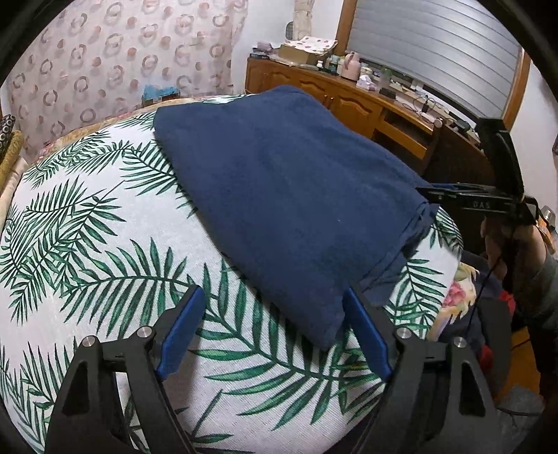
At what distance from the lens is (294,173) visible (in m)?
0.181

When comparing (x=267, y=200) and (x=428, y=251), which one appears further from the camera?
(x=428, y=251)

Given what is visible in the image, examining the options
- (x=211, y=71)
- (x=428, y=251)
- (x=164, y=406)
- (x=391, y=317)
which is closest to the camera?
(x=164, y=406)

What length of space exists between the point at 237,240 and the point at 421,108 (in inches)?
63.73

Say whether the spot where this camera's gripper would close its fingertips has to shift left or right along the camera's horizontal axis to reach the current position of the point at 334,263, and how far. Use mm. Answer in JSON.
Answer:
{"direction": "right", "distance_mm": 38}

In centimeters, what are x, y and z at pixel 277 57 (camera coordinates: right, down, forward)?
(3.4, -158.5, 144.1)

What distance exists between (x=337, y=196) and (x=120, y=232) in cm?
18.0

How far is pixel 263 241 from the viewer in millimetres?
138

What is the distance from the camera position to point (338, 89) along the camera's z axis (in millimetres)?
1159

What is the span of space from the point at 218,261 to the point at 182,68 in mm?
2157

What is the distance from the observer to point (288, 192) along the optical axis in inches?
6.46

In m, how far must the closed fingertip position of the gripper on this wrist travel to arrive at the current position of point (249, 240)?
0.037

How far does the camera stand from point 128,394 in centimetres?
7.6

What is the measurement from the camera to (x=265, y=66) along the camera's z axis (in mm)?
1568

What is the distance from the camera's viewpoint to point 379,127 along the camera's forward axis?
1.070 metres

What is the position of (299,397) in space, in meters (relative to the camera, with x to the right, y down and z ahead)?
(0.015, 0.091, 0.096)

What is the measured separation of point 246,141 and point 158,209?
0.358ft

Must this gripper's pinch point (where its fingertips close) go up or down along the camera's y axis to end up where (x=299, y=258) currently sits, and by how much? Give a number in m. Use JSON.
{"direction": "up", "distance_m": 0.021}

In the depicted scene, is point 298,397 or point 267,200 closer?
point 298,397

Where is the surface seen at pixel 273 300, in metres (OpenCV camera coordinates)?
(0.000, 0.038, 0.124)

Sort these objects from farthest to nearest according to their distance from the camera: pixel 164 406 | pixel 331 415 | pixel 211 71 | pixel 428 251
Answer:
1. pixel 211 71
2. pixel 428 251
3. pixel 331 415
4. pixel 164 406

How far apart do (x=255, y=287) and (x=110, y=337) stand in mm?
103

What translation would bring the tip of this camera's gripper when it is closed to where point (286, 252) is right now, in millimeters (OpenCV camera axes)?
(8, -24, 1)

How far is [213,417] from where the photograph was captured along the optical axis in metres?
0.081

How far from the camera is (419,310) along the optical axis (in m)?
0.138

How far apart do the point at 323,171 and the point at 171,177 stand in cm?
14.6

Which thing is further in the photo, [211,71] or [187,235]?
[211,71]
